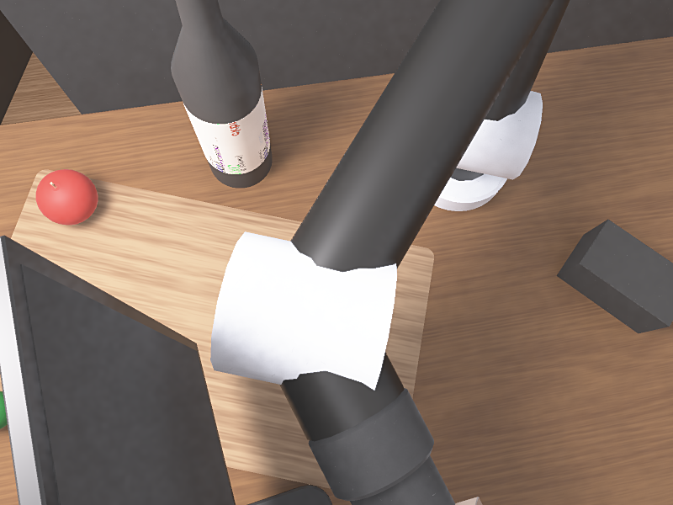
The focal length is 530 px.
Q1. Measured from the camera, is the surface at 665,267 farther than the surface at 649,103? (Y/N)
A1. N

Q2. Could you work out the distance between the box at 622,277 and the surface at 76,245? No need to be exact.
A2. Approximately 606mm

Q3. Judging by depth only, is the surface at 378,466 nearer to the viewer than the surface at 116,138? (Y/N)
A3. Y

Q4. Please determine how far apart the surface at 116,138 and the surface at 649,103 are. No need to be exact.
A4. Approximately 683mm

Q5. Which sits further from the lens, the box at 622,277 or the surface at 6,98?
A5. The surface at 6,98

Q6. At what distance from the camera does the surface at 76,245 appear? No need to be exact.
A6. Approximately 606mm

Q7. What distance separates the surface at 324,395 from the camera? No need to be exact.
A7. Approximately 314mm

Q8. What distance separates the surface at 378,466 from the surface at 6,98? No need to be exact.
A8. Approximately 1478mm

